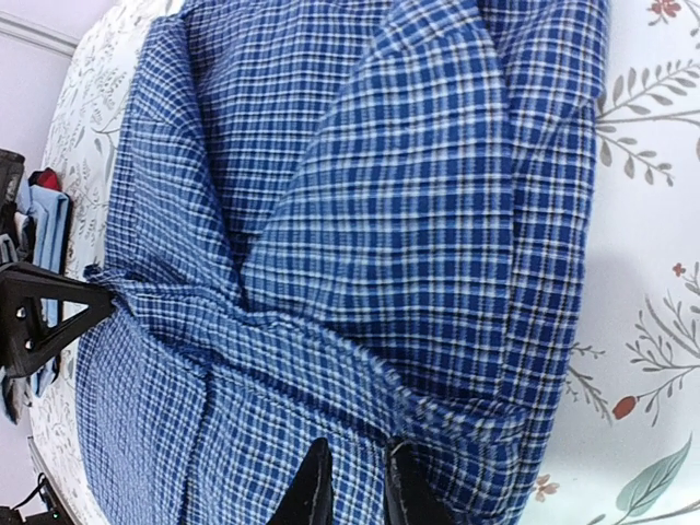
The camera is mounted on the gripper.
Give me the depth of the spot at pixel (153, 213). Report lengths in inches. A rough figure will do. ~7in
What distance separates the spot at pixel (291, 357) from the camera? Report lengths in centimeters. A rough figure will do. ~13cm
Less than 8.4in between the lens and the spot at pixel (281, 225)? Yes
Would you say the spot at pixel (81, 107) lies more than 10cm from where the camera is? Yes
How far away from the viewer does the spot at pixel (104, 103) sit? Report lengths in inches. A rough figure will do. ~12in
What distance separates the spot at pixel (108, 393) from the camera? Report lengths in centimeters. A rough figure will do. ~19cm
